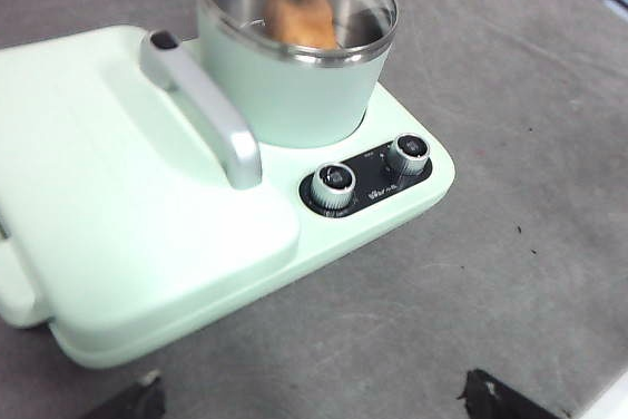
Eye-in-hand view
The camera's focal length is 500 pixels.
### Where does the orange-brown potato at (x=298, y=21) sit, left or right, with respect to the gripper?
left

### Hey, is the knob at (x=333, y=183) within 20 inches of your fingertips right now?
Yes.

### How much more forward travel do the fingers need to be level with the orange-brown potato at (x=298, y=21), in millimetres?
321

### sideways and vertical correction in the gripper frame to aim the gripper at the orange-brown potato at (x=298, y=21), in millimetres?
14 left, then 110 up

